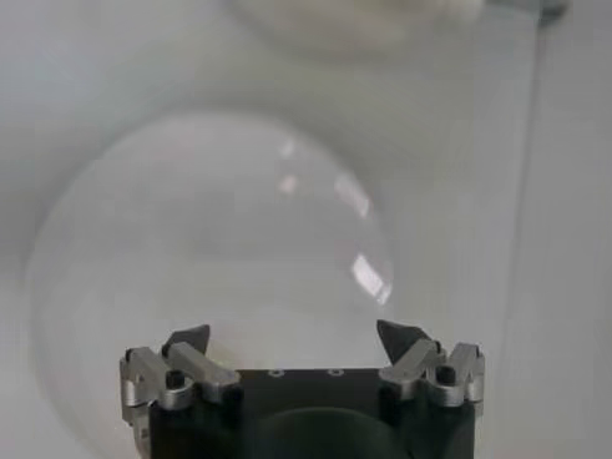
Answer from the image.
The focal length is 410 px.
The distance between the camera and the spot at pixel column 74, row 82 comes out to 311mm.
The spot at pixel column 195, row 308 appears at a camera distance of 346mm.
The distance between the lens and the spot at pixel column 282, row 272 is 380mm.
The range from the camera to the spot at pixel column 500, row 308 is 503mm.
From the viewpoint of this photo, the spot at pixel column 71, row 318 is 301mm away.
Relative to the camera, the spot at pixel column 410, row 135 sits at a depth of 445mm.
